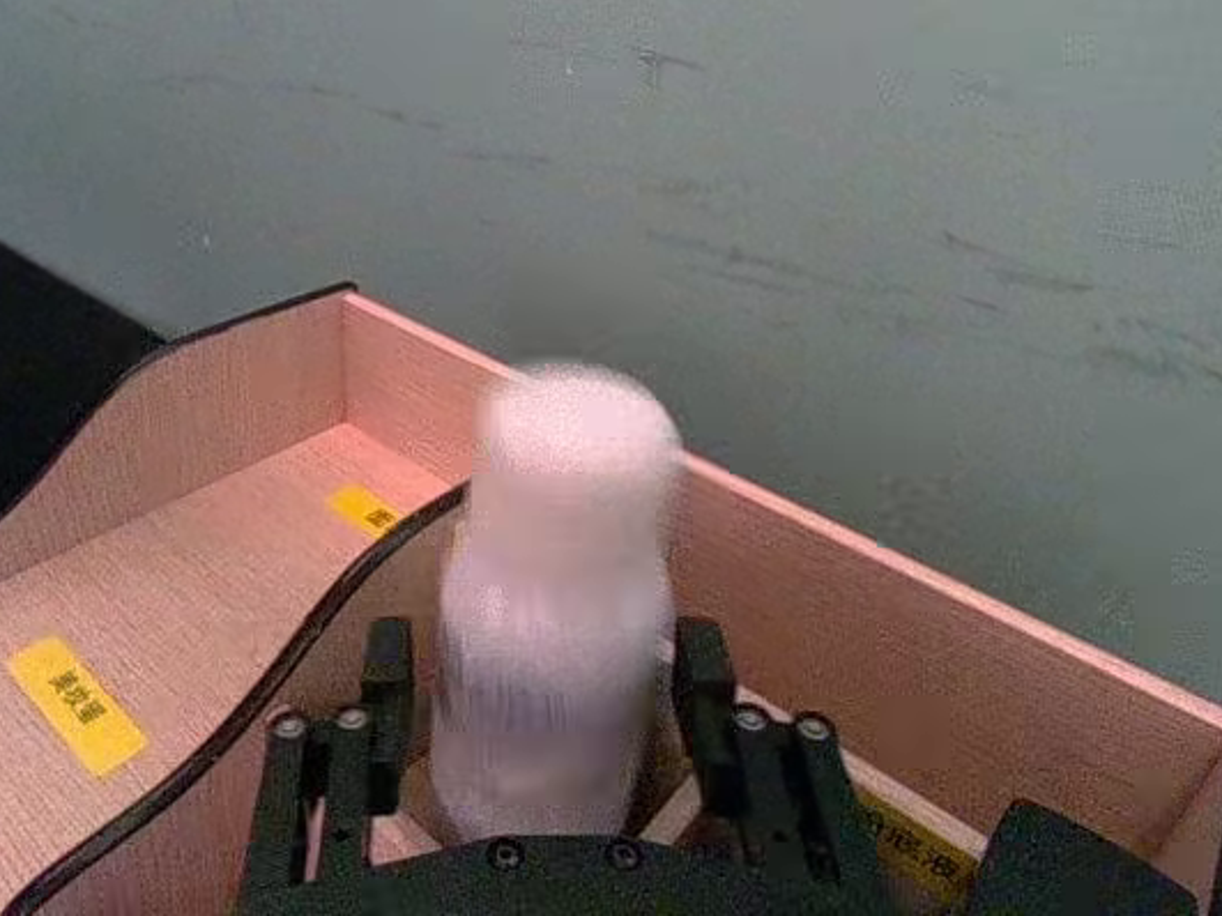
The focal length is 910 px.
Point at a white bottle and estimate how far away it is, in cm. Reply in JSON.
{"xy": [558, 594], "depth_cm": 15.1}
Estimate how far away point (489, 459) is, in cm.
15.2
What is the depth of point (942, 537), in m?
0.298
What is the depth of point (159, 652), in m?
0.243
